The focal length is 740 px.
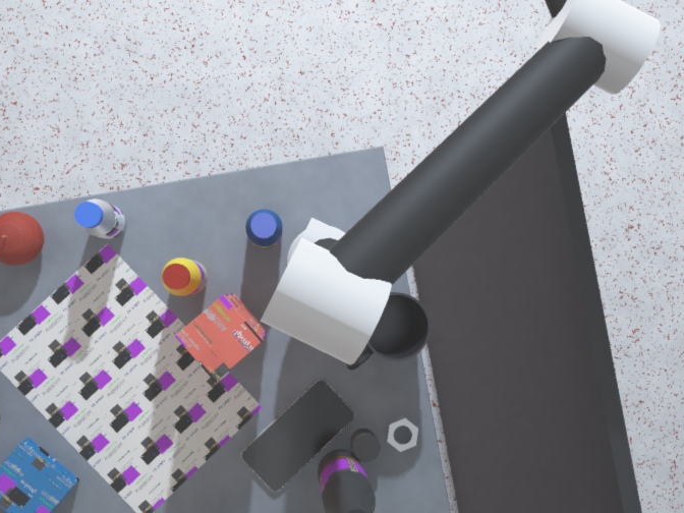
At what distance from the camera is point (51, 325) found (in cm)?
96.3

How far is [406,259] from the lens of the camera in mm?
574

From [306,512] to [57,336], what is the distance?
1.312 feet

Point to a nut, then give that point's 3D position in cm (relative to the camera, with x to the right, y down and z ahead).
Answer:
[406,442], at (8.5, 24.5, 98.2)

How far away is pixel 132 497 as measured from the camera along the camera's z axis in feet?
3.161

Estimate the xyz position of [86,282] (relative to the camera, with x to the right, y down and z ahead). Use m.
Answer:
(-0.335, 0.034, 0.969)

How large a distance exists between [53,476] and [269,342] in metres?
0.317

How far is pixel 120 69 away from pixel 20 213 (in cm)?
91.0

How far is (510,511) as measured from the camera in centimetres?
128.6

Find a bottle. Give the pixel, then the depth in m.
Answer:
[101,219], 0.866 m

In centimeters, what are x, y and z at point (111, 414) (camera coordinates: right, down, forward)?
(-30.0, 20.6, 96.5)

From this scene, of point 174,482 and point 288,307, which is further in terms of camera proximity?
point 174,482

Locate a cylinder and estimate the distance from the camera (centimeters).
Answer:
(364, 445), 95.6 centimeters

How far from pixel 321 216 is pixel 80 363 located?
369 mm

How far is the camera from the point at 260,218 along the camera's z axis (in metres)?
0.880

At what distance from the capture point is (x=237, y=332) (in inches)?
31.34

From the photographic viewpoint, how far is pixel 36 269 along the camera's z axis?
96.4 centimetres

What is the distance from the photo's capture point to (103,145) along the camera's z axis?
5.682 feet
